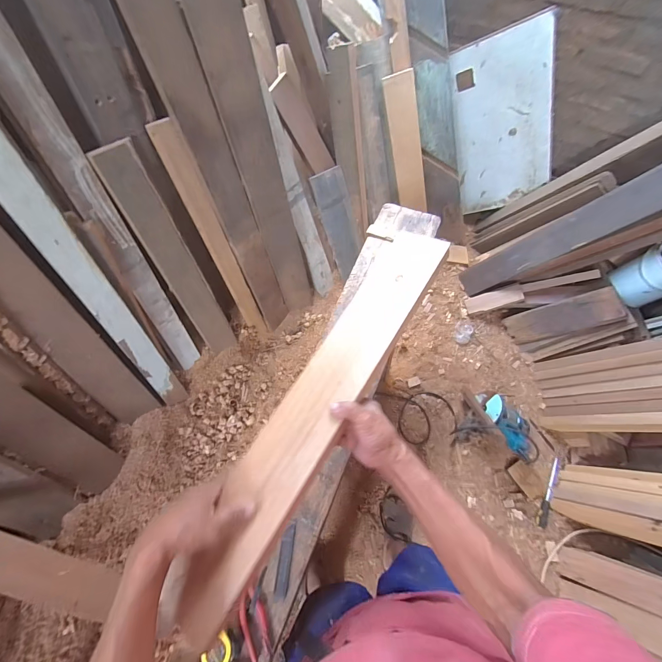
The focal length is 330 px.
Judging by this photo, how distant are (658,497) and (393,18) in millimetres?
1685

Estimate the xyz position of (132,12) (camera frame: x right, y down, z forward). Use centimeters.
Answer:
(-37.6, -60.5, 61.1)

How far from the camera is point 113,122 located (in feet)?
2.317

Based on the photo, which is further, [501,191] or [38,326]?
[501,191]

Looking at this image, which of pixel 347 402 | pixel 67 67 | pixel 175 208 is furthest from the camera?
pixel 175 208

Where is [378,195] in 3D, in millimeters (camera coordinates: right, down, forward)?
(184, -528, 1274)

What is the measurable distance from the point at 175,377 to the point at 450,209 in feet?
4.266

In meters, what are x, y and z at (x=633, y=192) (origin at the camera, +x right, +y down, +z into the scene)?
(0.889, -0.406, 0.978)

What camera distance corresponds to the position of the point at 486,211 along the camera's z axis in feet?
5.187

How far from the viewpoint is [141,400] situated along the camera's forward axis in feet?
3.260

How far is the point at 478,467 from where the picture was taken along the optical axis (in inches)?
50.13

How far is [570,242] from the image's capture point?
1140 millimetres

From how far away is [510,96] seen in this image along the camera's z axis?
1.205m

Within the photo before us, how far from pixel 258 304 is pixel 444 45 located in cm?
108.4

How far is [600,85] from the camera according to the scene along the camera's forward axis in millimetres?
1139

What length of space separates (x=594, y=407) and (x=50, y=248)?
1.724 metres

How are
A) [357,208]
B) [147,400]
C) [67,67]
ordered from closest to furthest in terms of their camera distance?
[67,67] → [147,400] → [357,208]

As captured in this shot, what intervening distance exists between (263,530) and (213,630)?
4.54 inches

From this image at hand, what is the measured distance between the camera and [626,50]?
3.410 ft

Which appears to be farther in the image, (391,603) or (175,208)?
(175,208)

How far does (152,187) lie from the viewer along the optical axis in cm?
79.9

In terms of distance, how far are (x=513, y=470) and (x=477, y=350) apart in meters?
0.488

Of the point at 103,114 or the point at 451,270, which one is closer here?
the point at 103,114
